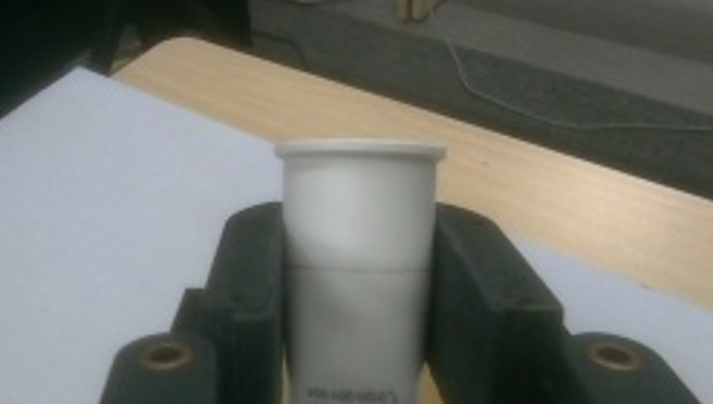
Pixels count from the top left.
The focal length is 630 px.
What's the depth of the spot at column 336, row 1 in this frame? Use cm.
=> It's about 185.8 cm away.
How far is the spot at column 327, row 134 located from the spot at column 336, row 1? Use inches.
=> My estimate is 60.5 in.
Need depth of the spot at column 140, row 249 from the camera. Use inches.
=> Estimated at 12.8 in.
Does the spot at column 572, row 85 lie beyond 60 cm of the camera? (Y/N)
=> Y
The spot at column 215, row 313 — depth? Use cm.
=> Looks like 6.7 cm.
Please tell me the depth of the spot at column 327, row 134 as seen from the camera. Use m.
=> 0.421 m, roughly.
